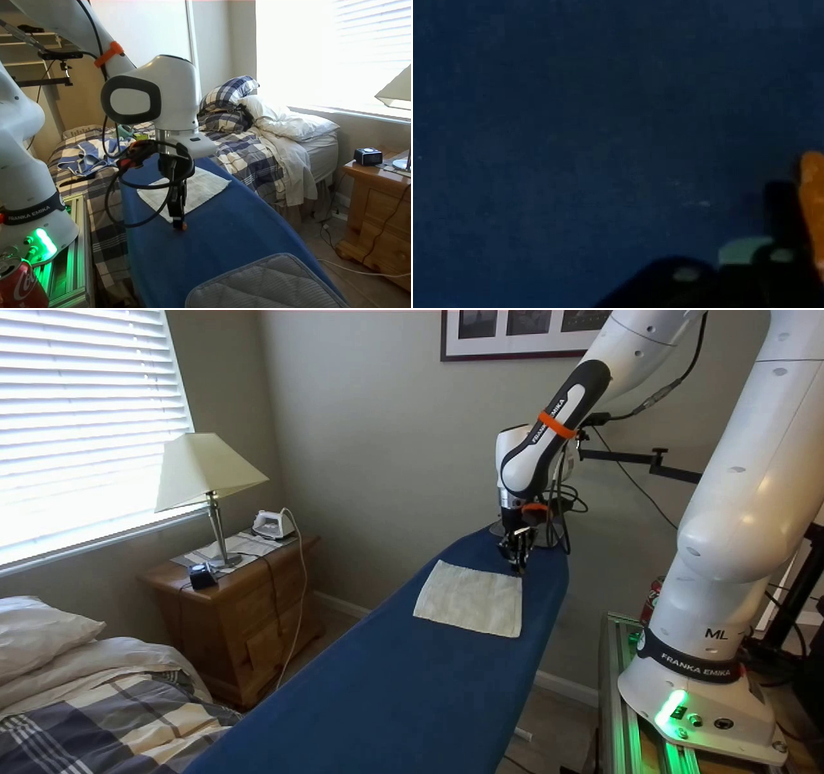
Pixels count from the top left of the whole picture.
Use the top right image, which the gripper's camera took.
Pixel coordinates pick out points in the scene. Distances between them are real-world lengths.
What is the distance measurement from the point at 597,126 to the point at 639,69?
2.0 cm

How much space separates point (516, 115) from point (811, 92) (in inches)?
3.19

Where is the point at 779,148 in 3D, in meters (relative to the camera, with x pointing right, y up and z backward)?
(0.043, 0.002, -0.177)

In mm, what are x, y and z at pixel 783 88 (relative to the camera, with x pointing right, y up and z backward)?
(44, 17, -174)

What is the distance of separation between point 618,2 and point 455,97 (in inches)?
2.09

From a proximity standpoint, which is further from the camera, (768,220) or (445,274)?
(445,274)

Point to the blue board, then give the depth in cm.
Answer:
(536, 84), 18.9 cm

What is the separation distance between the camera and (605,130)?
187mm

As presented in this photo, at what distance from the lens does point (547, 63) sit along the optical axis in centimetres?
18.7

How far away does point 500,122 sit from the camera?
193mm

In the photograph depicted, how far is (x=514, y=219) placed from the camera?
0.648ft

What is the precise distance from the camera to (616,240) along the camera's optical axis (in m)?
0.192

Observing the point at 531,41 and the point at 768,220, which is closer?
the point at 768,220

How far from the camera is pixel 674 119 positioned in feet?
0.598

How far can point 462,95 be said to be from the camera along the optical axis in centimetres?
19.4

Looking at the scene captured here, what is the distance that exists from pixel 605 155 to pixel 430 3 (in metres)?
0.062

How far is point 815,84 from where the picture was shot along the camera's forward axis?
17.2 centimetres

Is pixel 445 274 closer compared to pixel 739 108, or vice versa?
pixel 739 108
